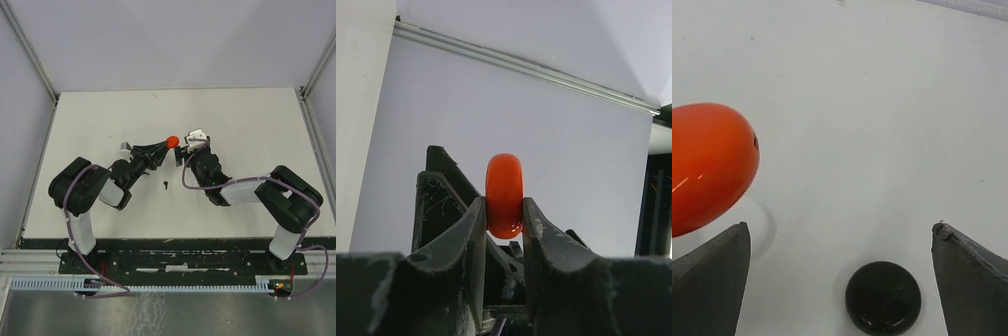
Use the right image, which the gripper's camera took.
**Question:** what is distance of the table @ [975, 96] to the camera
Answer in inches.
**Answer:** About 15.0 inches

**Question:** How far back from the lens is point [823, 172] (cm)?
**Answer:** About 31.9 centimeters

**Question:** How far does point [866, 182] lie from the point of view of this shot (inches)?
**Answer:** About 12.4 inches

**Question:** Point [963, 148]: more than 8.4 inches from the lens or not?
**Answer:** Yes

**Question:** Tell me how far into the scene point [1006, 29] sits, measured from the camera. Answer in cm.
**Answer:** About 45.0 centimeters

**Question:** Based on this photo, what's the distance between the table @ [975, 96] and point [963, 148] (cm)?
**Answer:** About 7.0 centimeters

